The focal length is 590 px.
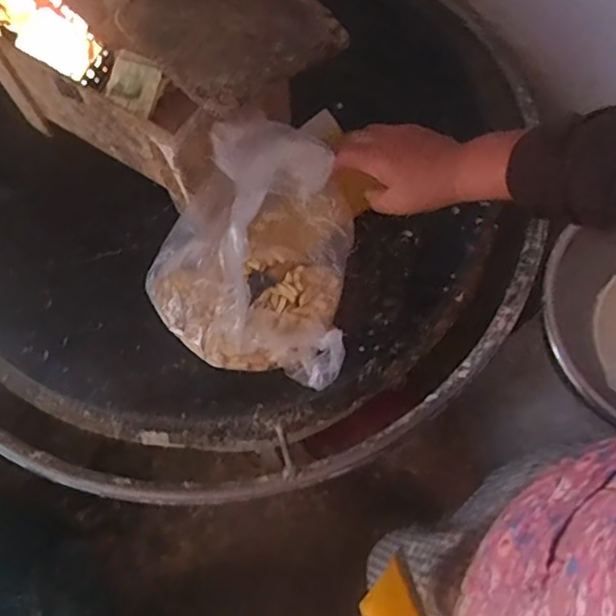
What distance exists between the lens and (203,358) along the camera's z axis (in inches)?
21.55

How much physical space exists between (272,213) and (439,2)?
426 mm

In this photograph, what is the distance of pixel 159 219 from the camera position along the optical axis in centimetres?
59.9

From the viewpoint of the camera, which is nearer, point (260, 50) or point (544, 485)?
point (544, 485)

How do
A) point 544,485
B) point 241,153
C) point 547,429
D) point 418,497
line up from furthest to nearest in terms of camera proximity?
point 418,497 → point 547,429 → point 241,153 → point 544,485

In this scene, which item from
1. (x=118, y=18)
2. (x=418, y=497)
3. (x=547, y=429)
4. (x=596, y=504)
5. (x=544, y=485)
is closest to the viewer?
(x=596, y=504)

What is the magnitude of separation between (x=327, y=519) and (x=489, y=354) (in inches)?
31.58

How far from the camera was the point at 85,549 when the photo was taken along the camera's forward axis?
1164 mm

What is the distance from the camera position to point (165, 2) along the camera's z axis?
0.534 m

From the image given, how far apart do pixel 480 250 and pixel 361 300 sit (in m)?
0.142

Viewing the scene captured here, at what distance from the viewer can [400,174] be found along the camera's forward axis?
1.684 ft

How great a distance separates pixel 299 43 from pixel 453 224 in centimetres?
24.2

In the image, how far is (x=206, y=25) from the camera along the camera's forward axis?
52.2cm

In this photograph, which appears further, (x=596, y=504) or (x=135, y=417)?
(x=135, y=417)

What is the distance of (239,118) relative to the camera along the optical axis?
49.5 cm

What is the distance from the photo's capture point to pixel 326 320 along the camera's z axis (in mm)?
564

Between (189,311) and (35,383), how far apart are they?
0.167m

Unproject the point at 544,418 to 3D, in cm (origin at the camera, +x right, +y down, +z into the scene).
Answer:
(33.2, 15.4, 83.0)

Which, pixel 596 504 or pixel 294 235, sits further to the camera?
pixel 294 235

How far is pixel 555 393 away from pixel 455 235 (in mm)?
292

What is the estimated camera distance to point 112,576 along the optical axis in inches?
46.14

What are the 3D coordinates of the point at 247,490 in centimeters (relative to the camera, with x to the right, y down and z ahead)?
(-5.7, 17.2, 55.1)

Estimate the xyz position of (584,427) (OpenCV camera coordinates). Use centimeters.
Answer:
(33.3, 14.4, 71.5)
